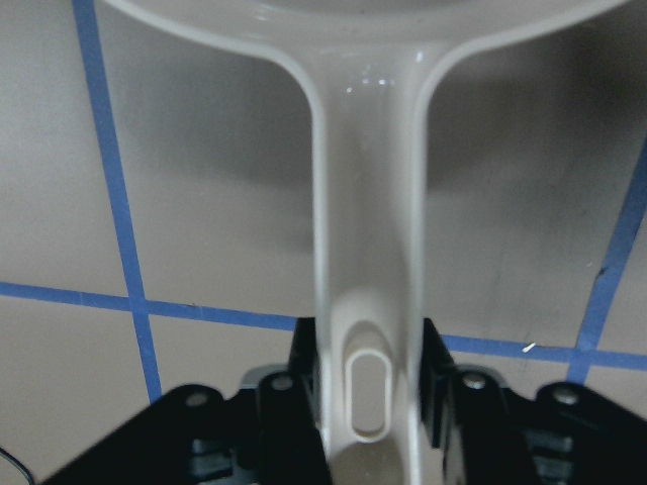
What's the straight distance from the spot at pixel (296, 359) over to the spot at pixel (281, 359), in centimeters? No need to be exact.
Straight line: 14 cm.

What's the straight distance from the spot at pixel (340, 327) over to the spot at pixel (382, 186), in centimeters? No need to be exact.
Straight line: 6 cm.

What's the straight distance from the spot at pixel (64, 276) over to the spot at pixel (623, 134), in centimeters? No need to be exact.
Straight line: 29 cm.

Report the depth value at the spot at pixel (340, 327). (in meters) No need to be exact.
That's 0.17 m.

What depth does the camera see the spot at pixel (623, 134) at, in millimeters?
About 192 mm.

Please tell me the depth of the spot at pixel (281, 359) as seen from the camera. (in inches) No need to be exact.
Estimated at 10 in.

